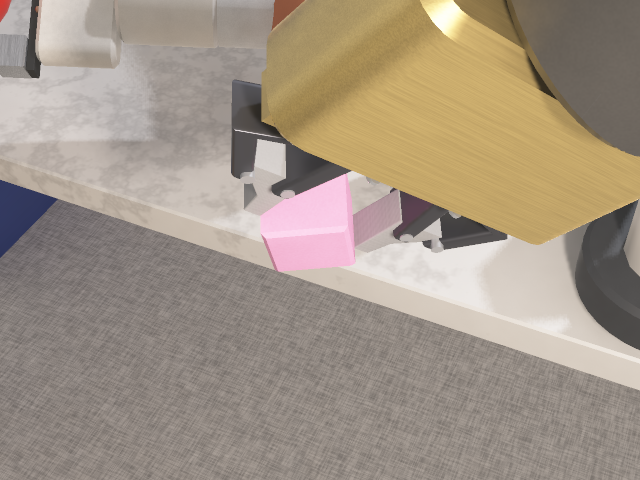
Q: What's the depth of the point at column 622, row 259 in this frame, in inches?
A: Approximately 23.4in
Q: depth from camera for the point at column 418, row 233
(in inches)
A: Approximately 11.9in
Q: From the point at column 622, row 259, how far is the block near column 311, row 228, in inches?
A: Approximately 14.5in
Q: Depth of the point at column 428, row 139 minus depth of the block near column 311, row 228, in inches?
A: Approximately -2.3in
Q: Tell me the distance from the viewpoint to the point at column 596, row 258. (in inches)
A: Approximately 23.5in
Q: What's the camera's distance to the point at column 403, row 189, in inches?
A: Approximately 10.0in
